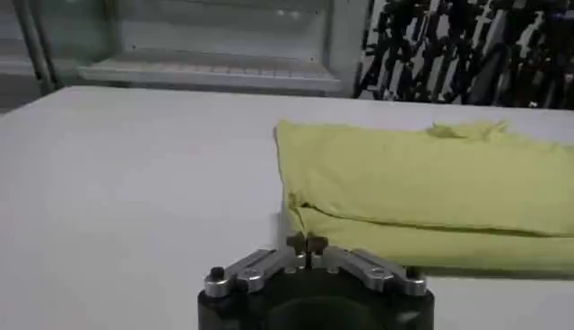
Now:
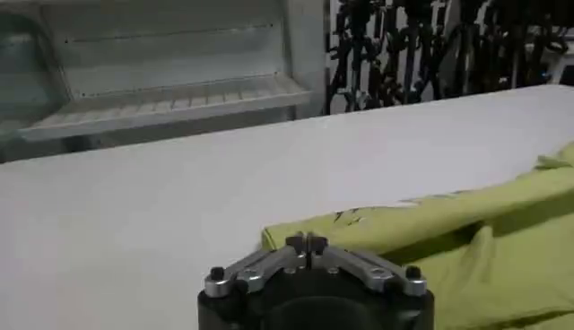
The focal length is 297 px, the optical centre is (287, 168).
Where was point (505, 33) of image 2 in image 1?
[547, 59]
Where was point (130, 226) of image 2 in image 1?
[174, 145]
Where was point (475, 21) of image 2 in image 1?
[517, 42]
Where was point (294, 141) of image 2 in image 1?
[317, 112]
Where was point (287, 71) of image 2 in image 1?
[322, 60]
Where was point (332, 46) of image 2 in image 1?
[369, 43]
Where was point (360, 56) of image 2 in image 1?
[396, 55]
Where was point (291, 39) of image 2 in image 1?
[333, 29]
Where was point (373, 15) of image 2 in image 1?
[415, 18]
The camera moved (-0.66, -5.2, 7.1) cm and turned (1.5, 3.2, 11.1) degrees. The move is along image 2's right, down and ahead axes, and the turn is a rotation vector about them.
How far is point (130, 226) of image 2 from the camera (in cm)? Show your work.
Same point in image 1: (174, 145)
Lens distortion: small
Corrected for the turn = (174, 145) rotated by (-1.5, -3.2, -11.1) degrees = (153, 177)
Shift in y = 177 − 226 = -49 px
Pixels from centre = 177 − 168 = 9 px
Depth = (focal length × move down − pixels from centre × move ahead) ÷ shift = (297 × (-5.2) − 9 × 7.1) ÷ (-49) = (-1544.4 − 63.9) ÷ (-49) = -1608.3 ÷ (-49) = 32.8 cm
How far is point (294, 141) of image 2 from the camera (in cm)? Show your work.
Same point in image 1: (317, 112)
Lens distortion: small
Corrected for the turn = (317, 112) rotated by (-1.5, -3.2, -11.1) degrees = (290, 117)
Shift in y = 117 − 141 = -24 px
Pixels from centre = 117 − 168 = -51 px
Depth = (focal length × move down − pixels from centre × move ahead) ÷ shift = (297 × (-5.2) − (-51) × 7.1) ÷ (-24) = (-1544.4 − (-362.1)) ÷ (-24) = -1182.3 ÷ (-24) = 49.3 cm
